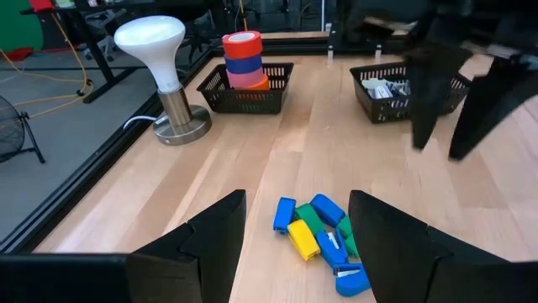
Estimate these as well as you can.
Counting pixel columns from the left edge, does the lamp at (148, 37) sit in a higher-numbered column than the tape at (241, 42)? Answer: no
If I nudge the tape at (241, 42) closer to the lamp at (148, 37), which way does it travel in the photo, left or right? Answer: left
